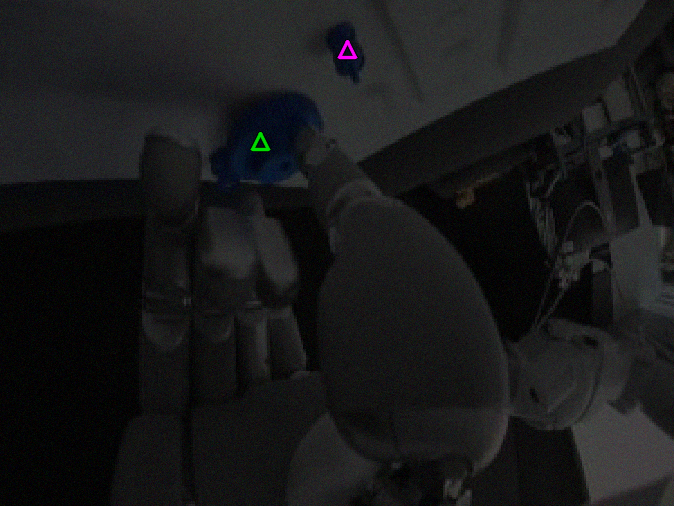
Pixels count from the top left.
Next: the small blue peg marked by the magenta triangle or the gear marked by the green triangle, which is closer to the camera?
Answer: the small blue peg
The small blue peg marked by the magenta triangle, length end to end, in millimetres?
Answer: about 23 mm
